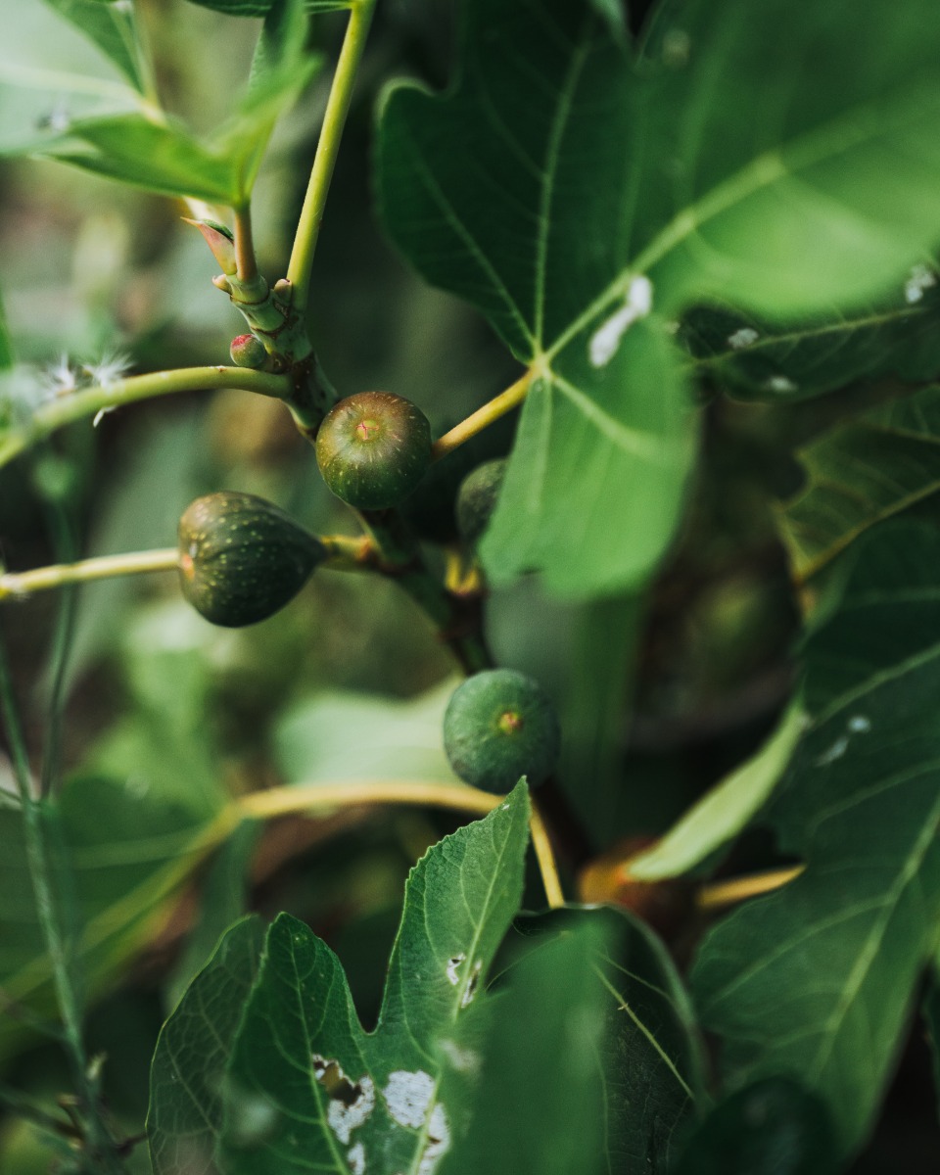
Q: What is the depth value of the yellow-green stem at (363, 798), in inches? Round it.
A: roughly 17 inches
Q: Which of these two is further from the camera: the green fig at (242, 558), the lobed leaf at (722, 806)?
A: the lobed leaf
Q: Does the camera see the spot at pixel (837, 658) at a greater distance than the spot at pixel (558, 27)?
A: yes
